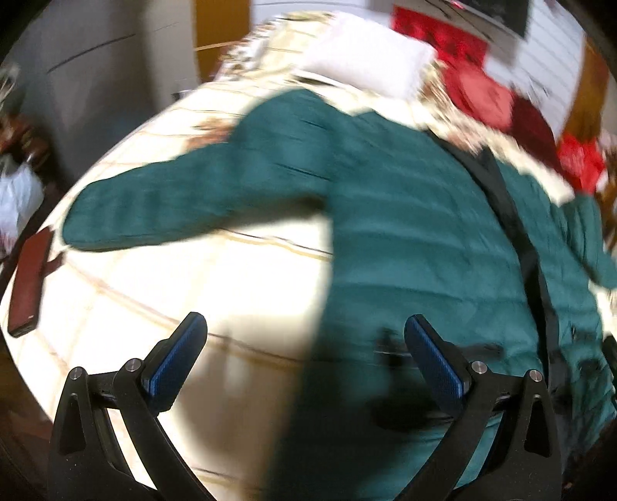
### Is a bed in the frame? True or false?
true

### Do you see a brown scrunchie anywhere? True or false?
false

